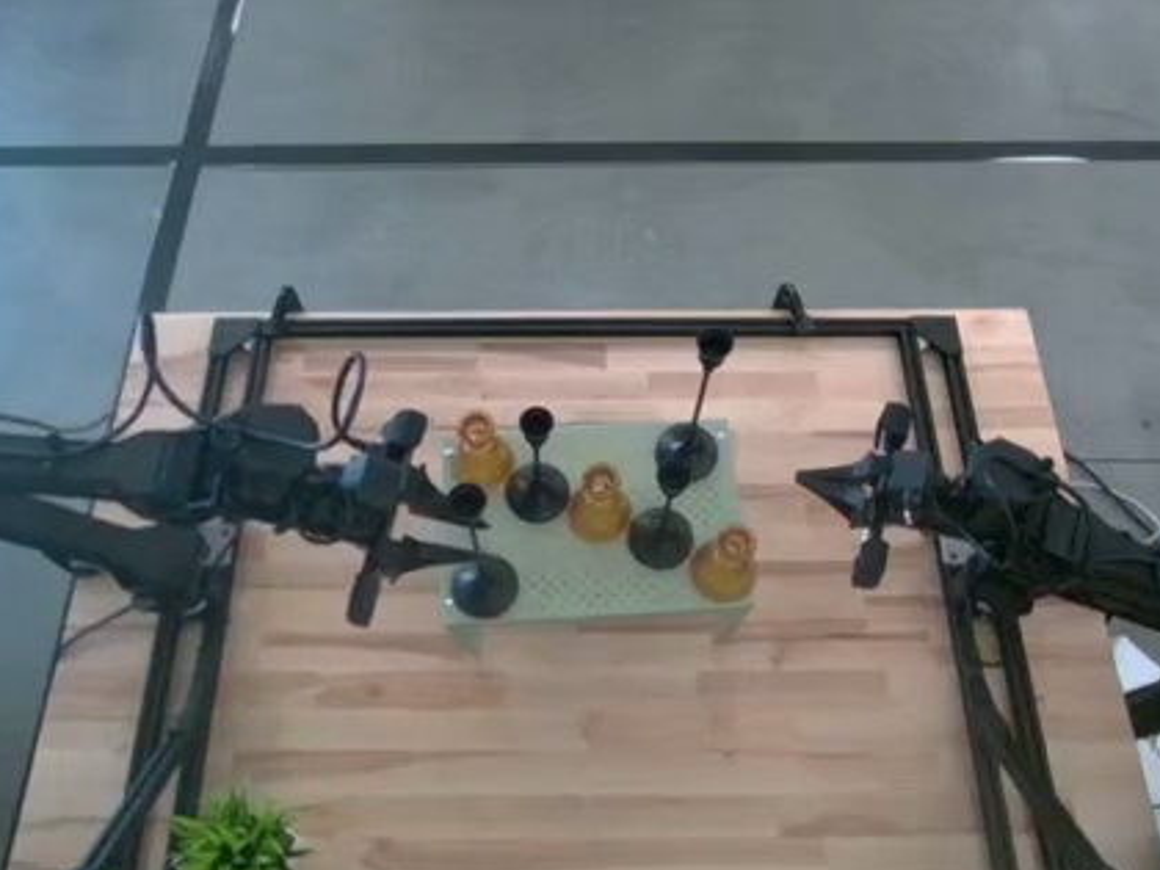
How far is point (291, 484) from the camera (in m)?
0.680
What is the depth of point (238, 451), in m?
0.643
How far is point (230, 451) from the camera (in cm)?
64.2
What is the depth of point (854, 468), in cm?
90.3
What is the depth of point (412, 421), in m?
0.760
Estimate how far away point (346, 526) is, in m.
0.710
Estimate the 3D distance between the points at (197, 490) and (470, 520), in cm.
22.3
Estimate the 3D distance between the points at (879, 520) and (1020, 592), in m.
0.183
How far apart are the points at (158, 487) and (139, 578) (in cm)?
25.2
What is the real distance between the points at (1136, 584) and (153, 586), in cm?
96.7
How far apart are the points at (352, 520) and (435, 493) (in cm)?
8.3
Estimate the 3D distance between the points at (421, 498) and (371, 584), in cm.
9.2
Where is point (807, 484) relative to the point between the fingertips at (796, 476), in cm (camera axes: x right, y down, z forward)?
1.0, 0.8, -0.7
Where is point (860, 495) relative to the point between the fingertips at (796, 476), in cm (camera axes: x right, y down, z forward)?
5.2, 1.8, -4.3
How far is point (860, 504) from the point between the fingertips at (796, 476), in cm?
7.4
